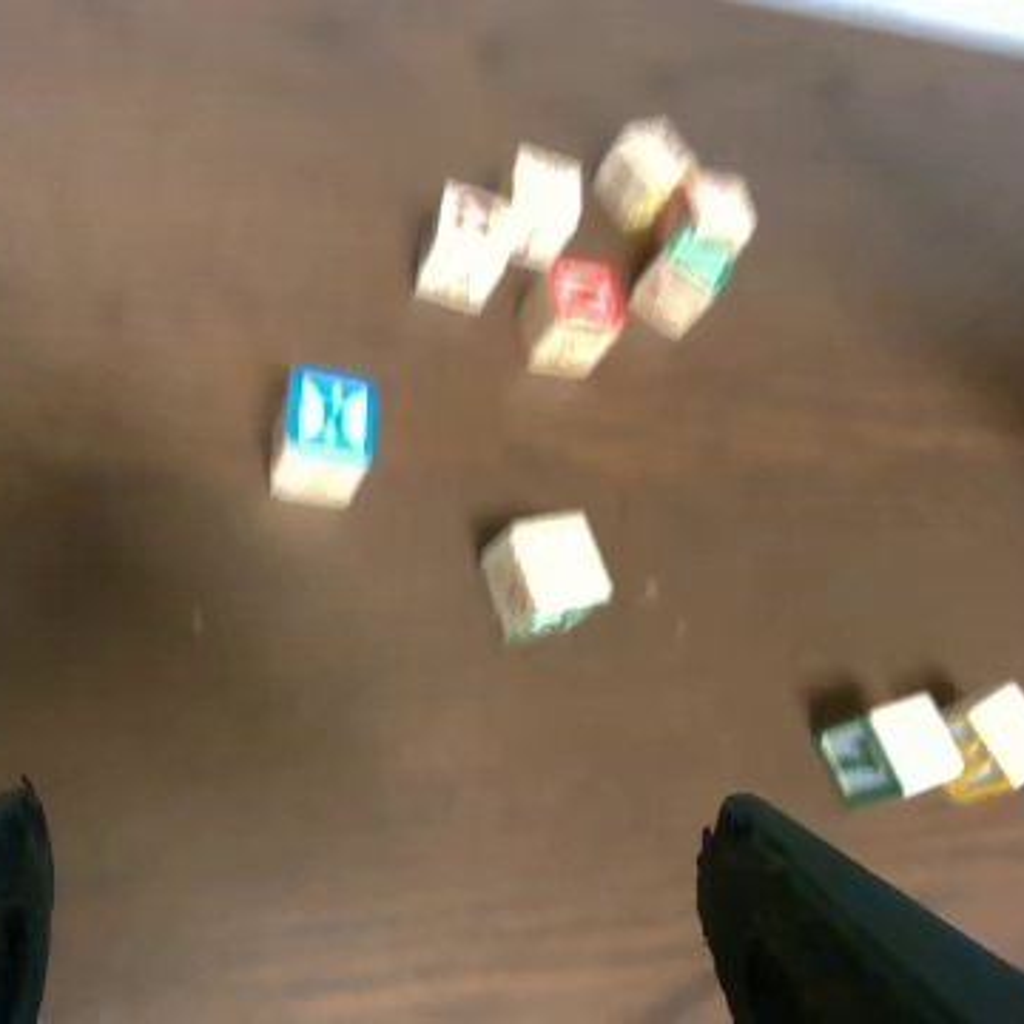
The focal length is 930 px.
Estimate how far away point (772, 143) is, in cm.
51.9
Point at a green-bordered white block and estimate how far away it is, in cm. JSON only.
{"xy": [888, 752], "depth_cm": 31.7}
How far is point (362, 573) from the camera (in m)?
0.320
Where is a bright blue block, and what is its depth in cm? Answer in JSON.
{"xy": [331, 402], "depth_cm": 31.1}
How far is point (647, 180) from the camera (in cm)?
42.8
